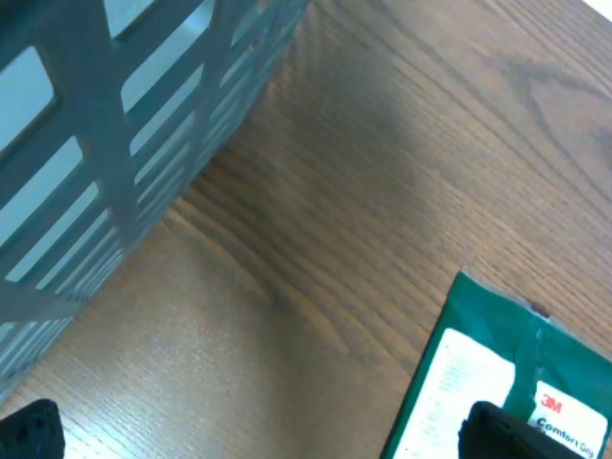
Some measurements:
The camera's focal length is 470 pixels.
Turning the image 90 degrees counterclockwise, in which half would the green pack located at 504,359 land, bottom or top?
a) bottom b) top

b)

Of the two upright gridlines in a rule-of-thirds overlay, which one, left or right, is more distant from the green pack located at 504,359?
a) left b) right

a)

